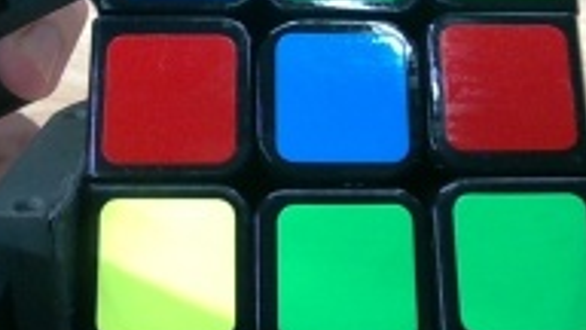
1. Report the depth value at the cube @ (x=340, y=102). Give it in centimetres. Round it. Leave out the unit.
7
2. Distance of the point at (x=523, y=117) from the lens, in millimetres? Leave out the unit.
76
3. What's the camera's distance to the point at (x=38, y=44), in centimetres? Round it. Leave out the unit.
14
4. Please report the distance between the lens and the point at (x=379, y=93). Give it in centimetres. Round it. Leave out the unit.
7
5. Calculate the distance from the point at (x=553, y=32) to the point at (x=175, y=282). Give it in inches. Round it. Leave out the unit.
2
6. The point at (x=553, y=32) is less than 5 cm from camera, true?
No.
